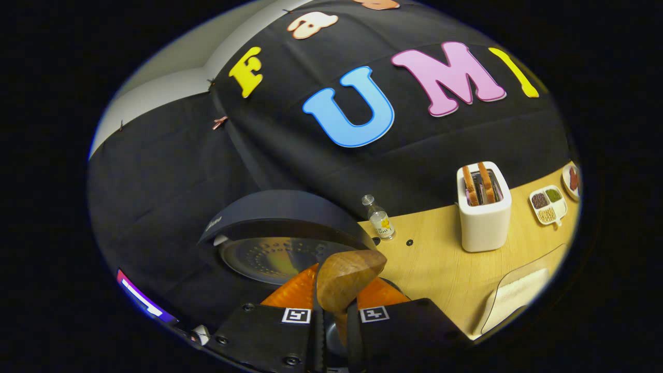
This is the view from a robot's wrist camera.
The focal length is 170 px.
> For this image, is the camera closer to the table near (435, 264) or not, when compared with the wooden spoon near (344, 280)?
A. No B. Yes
A. No
